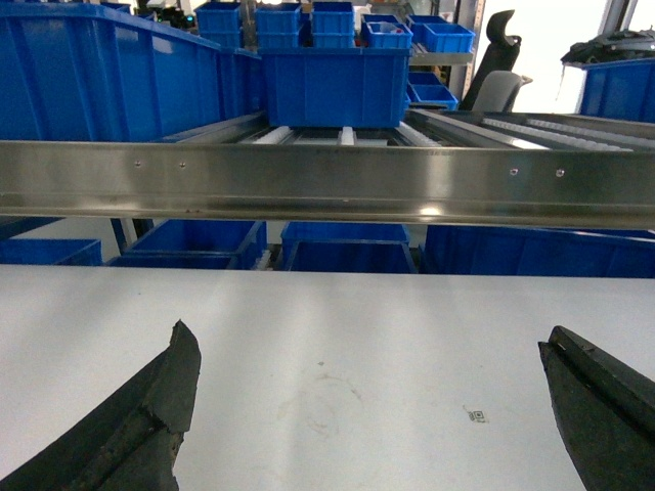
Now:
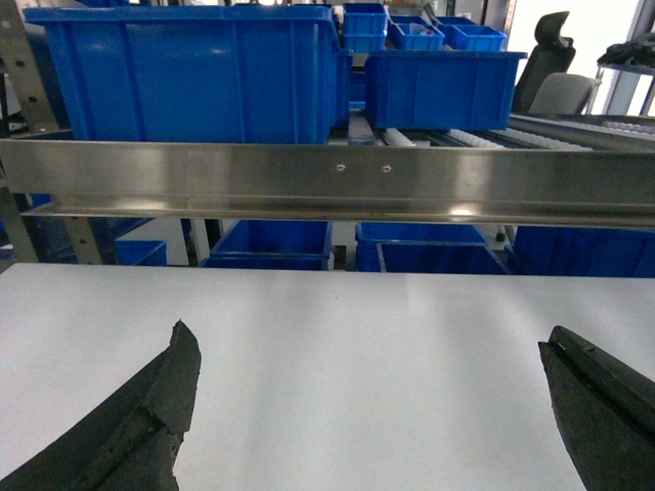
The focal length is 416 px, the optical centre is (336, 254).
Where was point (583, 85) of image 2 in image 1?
[513, 83]
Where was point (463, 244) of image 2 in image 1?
[381, 243]
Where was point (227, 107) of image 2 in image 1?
[22, 104]
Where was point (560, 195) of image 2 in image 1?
[360, 191]
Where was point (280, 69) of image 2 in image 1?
[65, 66]
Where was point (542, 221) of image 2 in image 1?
[348, 217]
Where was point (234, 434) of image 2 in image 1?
out of view
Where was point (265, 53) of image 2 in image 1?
[47, 50]
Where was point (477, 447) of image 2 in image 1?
hidden
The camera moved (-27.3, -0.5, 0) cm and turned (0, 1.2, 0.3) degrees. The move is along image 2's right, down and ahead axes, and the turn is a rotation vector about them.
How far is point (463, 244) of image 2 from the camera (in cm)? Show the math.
Match in image 1: (381, 243)
Lens distortion: small
Without the rotation = (381, 243) rotated by (0, -1.2, -0.3) degrees = (372, 243)
Shift in x = 372 − 463 = -91 px
Pixels from centre = 372 − 336 = 36 px
Depth = (focal length × move right − pixels from centre × move ahead) ÷ shift = (416 × (-27.3) − 36 × 0) ÷ (-91) = (-11356.8 − 0) ÷ (-91) = -11356.8 ÷ (-91) = 124.8 cm
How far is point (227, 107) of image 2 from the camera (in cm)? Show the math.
Match in image 1: (22, 104)
Lens distortion: small
Without the rotation = (22, 104) rotated by (0, -1.2, -0.3) degrees = (7, 103)
Shift in x = 7 − 227 = -220 px
Pixels from centre = 7 − 336 = -329 px
Depth = (focal length × move right − pixels from centre × move ahead) ÷ shift = (416 × (-27.3) − (-329) × 0) ÷ (-220) = (-11356.8 − 0) ÷ (-220) = -11356.8 ÷ (-220) = 51.6 cm
